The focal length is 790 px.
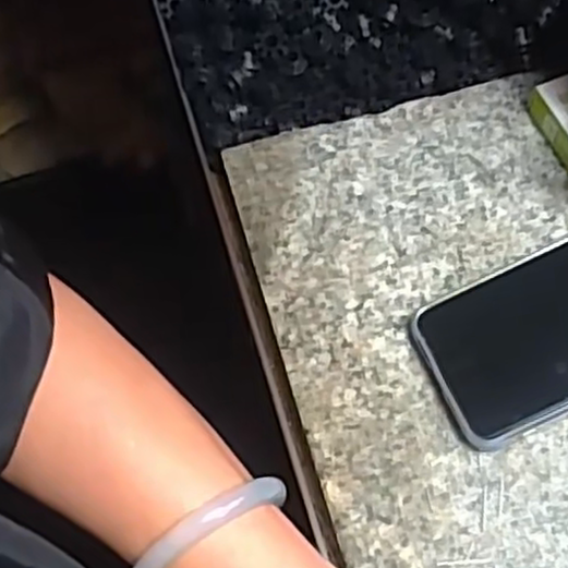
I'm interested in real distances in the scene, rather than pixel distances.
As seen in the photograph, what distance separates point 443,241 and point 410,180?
0.040 metres

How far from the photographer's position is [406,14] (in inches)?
18.22

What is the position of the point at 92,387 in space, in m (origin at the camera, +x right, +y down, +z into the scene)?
(-0.072, 0.040, 0.304)

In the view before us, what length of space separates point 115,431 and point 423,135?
0.753 ft

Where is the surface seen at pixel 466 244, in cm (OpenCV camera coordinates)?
(9.1, -1.9, 39.2)

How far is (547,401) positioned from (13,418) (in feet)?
0.705

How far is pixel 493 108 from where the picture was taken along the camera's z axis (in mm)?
433

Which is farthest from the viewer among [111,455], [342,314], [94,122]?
[94,122]

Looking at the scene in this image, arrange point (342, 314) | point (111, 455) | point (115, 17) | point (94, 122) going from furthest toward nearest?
point (94, 122) > point (115, 17) > point (342, 314) > point (111, 455)

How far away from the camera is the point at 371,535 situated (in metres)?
0.323

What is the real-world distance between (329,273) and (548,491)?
5.79 inches

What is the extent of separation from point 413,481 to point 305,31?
0.278 metres

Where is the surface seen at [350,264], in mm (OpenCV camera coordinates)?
(33, -9, 391)

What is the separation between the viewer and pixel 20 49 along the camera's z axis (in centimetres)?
119.5

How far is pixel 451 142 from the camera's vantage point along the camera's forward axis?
0.424 metres

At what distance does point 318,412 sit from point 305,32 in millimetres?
240

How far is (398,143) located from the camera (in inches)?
16.73

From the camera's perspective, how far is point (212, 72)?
45.9 centimetres

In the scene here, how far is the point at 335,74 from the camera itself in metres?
0.465

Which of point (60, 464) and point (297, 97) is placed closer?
point (60, 464)

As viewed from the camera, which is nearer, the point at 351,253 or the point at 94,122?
the point at 351,253

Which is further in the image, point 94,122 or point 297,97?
point 94,122

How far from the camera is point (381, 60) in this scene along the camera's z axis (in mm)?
460
